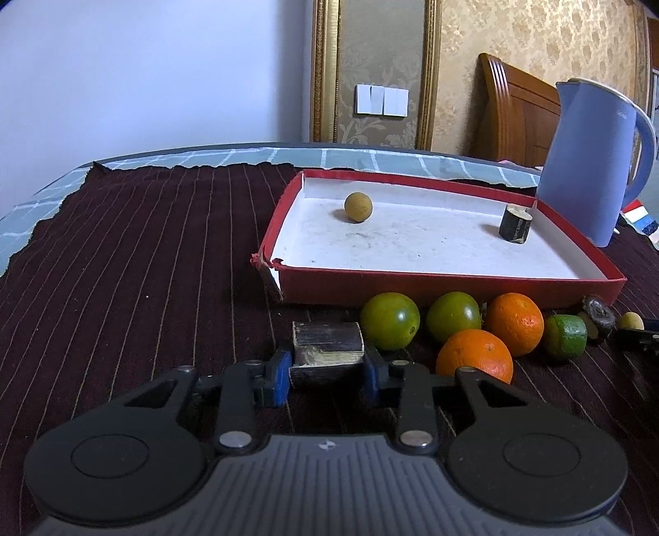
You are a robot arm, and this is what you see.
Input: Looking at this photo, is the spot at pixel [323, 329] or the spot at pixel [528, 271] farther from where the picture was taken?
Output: spot at pixel [528, 271]
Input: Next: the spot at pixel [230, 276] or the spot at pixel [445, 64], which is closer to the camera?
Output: spot at pixel [230, 276]
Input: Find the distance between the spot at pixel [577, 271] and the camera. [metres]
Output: 0.25
